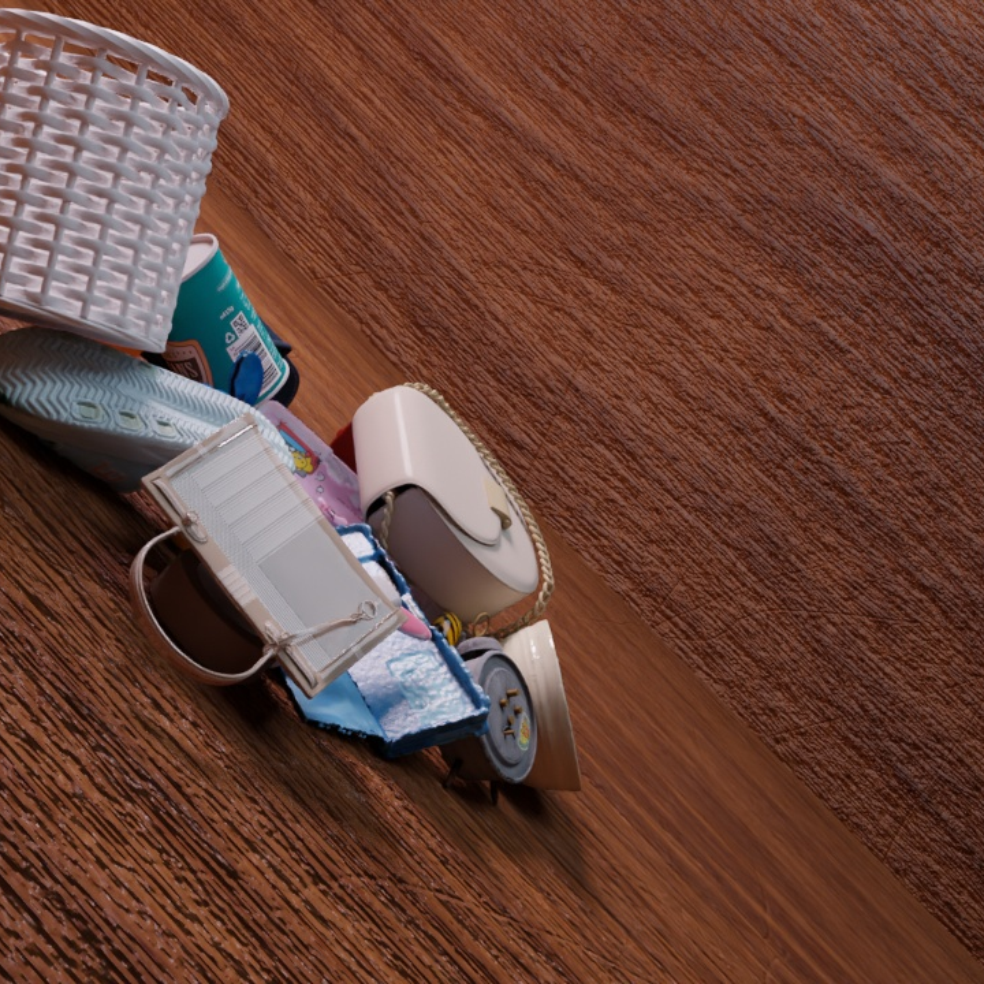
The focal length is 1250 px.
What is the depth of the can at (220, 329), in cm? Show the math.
Opposite edges: (171, 327), (299, 381)
Physical size parallel to the image plane ≈ 12.9 cm
Apparent size = √((299 − 171)² + (381 − 327)²) = 139 px
Depth = focal length × physical size / apparent size = 1250 × 12.9 / 139 = 116.0 cm
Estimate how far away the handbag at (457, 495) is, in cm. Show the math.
Opposite edges: (369, 397), (522, 629)
Physical size parallel to the image plane ≈ 25.9 cm
Apparent size = √((522 − 369)² + (629 − 397)²) = 278 px
Depth = focal length × physical size / apparent size = 1250 × 25.9 / 278 = 116.5 cm
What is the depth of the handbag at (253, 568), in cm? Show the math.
Opposite edges: (157, 468), (324, 688)
Physical size parallel to the image plane ≈ 16.8 cm
Apparent size = √((324 − 157)² + (688 − 468)²) = 276 px
Depth = focal length × physical size / apparent size = 1250 × 16.8 / 276 = 76.1 cm
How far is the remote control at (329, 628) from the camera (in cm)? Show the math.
Opposite edges: (255, 620), (403, 620)
Physical size parallel to the image plane ≈ 10.6 cm
Apparent size = 403 − 255 = 148 px
Depth = focal length × physical size / apparent size = 1250 × 10.6 / 148 = 89.5 cm
